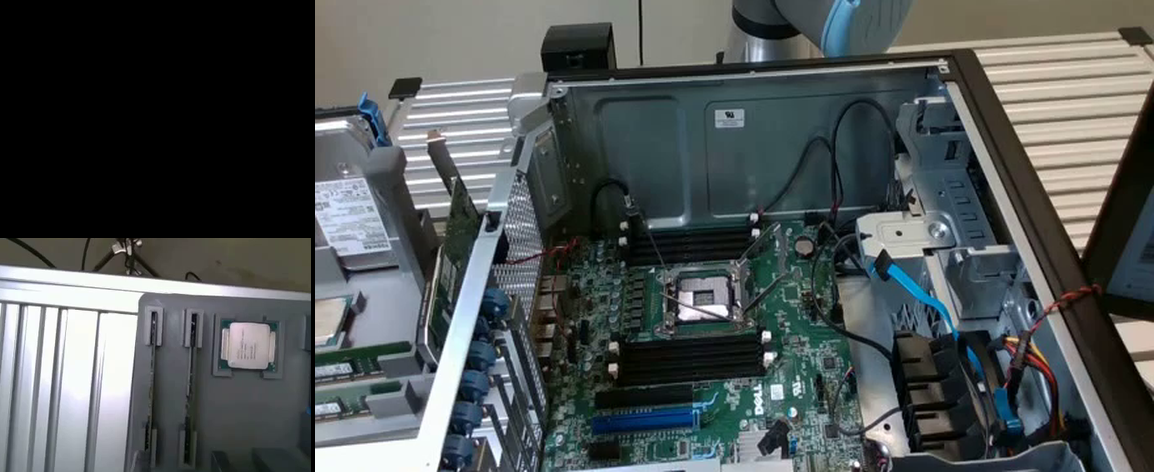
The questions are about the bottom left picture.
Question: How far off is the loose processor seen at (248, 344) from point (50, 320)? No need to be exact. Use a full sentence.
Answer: The direct distance between point (50, 320) and the loose processor seen at (248, 344) works out to 19 cm.

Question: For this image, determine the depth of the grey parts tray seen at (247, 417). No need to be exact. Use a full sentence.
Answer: The estimated depth of the grey parts tray seen at (247, 417) from the camera is 32 cm.

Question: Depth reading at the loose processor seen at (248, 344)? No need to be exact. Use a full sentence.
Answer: The image puts the loose processor seen at (248, 344) at a depth of 30 cm.

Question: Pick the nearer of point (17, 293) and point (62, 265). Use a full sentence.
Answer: Looking at point (17, 293) and point (62, 265), the camera sits closer to point (17, 293).

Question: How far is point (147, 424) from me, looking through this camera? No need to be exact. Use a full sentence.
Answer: The distance between the lens and point (147, 424) is 31 cm.

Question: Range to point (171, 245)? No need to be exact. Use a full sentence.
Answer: From the lens, point (171, 245) is about 117 cm away.

